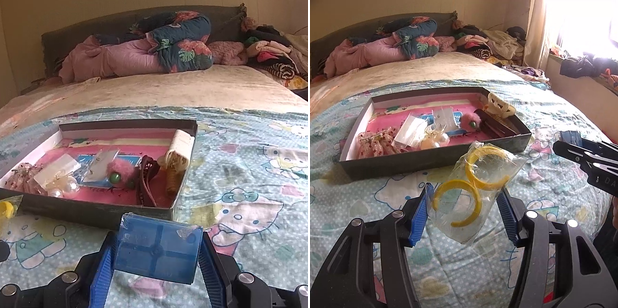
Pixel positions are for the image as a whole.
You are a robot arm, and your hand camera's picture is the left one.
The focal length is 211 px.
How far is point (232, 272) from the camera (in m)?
0.077
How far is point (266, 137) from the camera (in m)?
0.356
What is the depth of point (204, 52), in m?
1.036
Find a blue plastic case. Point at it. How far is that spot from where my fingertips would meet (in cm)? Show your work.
Where the fingertips would meet: at (158, 243), depth ~ 12.9 cm
Blue plastic case: at (157, 251), depth ~ 9.5 cm
Forward = object depth - fingertip depth = 9.5 - 12.9 = -3.4 cm
Right of the fingertips ~ -0.1 cm
Down from the fingertips ~ -0.5 cm
Total distance = sqrt(forward**2 + right**2 + down**2) = sqrt((-3.4)**2 + (-0.1)**2 + (-0.5)**2) = 3.4 cm
